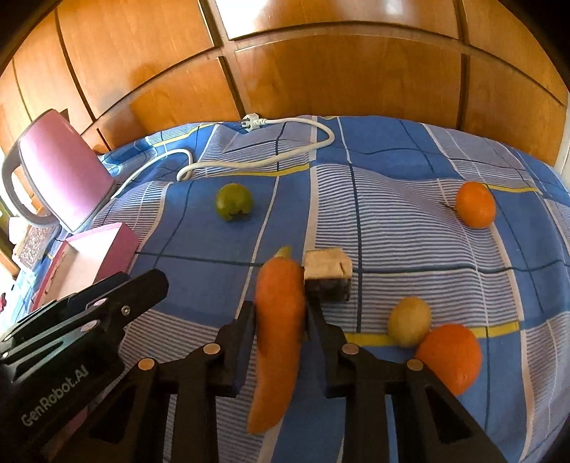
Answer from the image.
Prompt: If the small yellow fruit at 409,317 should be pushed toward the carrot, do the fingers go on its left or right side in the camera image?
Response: right

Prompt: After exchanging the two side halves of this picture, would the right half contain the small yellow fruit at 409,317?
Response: no

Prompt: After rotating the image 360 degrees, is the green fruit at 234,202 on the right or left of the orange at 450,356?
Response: left

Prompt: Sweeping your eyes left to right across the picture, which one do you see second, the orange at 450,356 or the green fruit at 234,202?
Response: the orange

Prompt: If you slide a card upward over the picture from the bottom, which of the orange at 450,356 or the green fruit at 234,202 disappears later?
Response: the green fruit

